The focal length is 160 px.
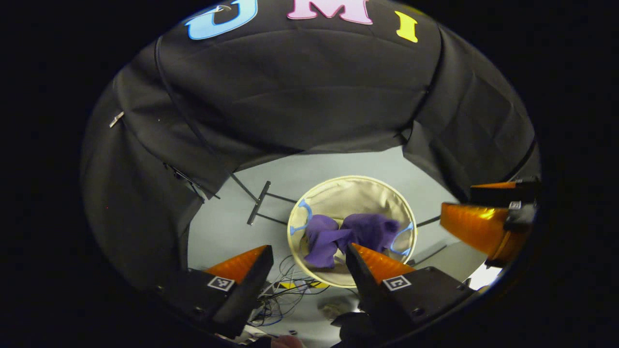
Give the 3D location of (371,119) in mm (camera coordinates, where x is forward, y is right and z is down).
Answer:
(683, 307, -329)

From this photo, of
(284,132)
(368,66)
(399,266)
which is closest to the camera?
(399,266)

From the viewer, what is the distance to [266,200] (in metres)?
0.922

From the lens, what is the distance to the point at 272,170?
1009 millimetres

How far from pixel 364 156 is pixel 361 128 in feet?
1.077

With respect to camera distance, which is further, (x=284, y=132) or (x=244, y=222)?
(x=244, y=222)

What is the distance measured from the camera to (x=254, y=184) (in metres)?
0.972

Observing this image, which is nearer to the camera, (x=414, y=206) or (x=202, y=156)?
(x=202, y=156)

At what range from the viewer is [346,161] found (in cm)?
101.2

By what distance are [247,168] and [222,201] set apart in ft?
1.066

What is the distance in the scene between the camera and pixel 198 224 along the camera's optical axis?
870 mm

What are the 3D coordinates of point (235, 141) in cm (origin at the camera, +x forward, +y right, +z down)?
(73.8, -40.0, -21.6)

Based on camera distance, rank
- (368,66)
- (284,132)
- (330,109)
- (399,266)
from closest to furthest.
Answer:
1. (399,266)
2. (368,66)
3. (330,109)
4. (284,132)

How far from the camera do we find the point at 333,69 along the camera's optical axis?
0.424 metres

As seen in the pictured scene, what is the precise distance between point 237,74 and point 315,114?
0.393 metres

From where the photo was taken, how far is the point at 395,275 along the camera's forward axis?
81 millimetres

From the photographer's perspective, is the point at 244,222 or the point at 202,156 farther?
the point at 244,222

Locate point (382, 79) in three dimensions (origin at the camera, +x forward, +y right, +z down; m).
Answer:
(0.465, 0.298, -0.454)

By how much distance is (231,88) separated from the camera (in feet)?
1.500

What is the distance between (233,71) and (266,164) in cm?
73.0

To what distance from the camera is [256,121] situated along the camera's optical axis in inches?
24.99

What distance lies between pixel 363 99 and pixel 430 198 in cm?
90.9

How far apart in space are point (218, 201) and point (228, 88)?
2.760 ft
